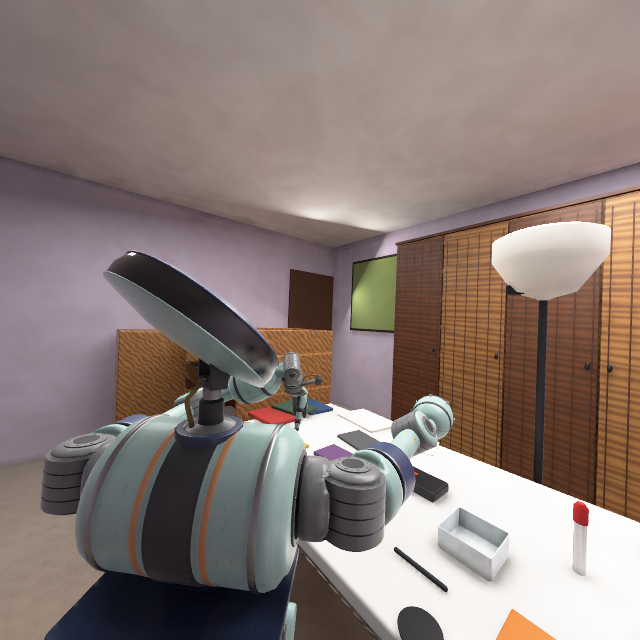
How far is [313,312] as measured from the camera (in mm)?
4496

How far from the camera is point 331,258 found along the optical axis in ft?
15.675

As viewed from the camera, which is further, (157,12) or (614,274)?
(614,274)

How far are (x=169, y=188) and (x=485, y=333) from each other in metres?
3.452

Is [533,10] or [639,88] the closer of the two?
[533,10]

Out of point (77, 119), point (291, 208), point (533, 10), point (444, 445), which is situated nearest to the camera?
point (533, 10)

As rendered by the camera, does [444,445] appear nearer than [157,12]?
No

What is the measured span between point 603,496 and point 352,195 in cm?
314.9

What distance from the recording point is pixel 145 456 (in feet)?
1.245

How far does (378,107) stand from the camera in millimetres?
1668

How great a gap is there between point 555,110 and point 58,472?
2652 mm

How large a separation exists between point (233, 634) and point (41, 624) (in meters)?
1.681

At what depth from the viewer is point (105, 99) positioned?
169.0 centimetres

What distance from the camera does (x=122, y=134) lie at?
79.22 inches

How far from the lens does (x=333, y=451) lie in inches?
50.82

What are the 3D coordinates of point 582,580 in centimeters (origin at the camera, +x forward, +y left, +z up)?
(69.2, -66.7, -66.2)

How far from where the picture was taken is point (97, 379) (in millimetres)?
2789

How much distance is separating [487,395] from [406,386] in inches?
33.17

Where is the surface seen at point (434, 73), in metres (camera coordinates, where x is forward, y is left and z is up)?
(1.430, -0.602, 1.295)

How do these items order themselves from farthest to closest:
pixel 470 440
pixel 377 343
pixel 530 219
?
pixel 377 343 → pixel 470 440 → pixel 530 219

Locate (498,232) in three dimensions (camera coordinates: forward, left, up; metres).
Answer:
(2.463, -1.616, 0.792)

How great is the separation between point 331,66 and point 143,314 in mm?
1707

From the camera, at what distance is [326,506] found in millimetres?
381
